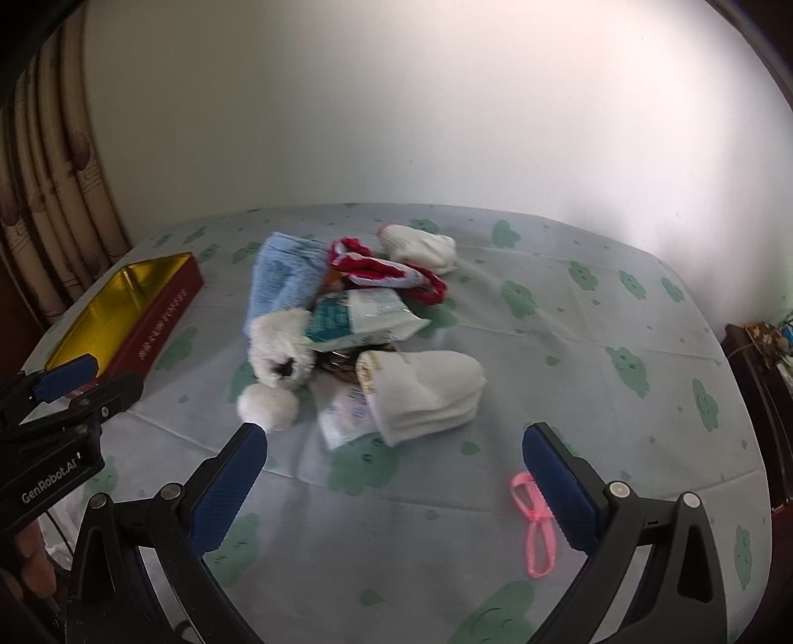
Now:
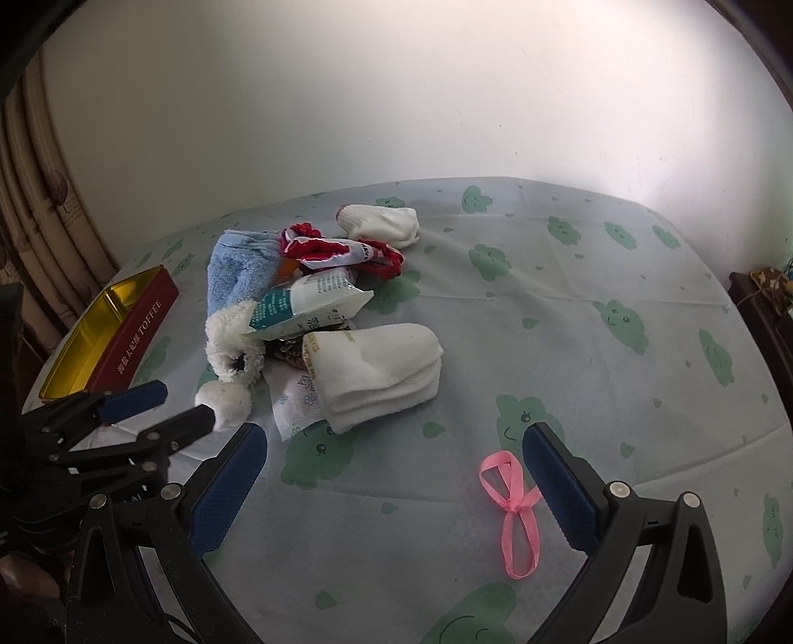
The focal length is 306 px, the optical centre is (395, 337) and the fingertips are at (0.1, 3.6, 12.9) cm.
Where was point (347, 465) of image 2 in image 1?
[393, 475]
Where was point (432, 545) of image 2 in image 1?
[468, 547]
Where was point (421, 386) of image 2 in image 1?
[466, 409]
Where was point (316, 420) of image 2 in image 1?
[366, 432]
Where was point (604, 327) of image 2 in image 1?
[614, 371]
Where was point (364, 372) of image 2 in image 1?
[420, 393]
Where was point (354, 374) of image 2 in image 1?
[413, 395]
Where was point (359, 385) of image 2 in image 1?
[417, 405]
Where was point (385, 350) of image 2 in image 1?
[439, 375]
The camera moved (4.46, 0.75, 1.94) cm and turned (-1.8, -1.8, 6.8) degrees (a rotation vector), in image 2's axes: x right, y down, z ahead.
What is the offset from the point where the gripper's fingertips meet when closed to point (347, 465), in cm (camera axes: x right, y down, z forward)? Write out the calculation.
In image 1: (393, 475)
Lens distortion: too large to triangulate
Estimated depth ≈ 17.4 cm
Right of the camera ≈ -2.9 cm
Down from the camera ≈ 7.8 cm
From the fingertips = (right, down, depth) - fingertips = (-2.9, 7.8, 17.4) - (0.1, 3.6, 12.9) = (-3.0, 4.2, 4.5) cm
Between the fingers? no
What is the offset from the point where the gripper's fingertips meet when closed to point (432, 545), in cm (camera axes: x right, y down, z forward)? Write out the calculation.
In image 1: (468, 547)
Lens distortion: too large to triangulate
Estimated depth ≈ 13.4 cm
Right of the camera ≈ 2.0 cm
Down from the camera ≈ 11.0 cm
From the fingertips = (right, down, depth) - fingertips = (2.0, 11.0, 13.4) - (0.1, 3.6, 12.9) = (1.9, 7.4, 0.5) cm
Between the fingers? no
